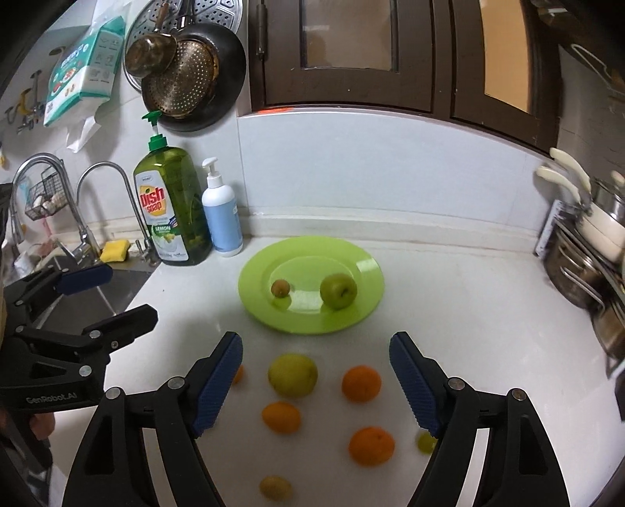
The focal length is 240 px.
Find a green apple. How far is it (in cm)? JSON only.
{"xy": [339, 291], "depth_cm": 30.7}
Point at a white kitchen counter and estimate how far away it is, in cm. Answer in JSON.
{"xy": [449, 312], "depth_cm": 32.5}
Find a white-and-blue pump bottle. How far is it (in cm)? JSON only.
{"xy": [221, 218], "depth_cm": 39.0}
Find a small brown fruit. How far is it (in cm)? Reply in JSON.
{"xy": [280, 289], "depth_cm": 34.0}
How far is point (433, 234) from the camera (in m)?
0.458
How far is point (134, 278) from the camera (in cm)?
42.9
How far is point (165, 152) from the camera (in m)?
0.311
